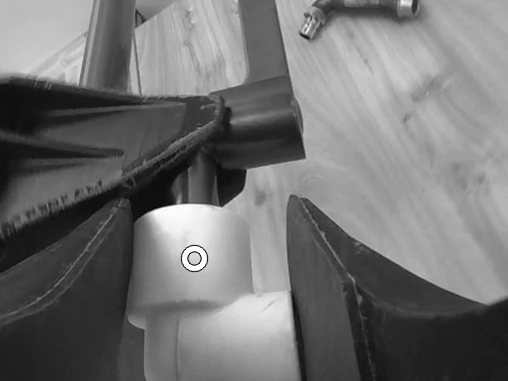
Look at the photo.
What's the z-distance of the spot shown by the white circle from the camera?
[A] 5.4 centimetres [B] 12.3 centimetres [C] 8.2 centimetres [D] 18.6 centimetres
B
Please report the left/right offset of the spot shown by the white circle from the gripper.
0.2 centimetres to the right
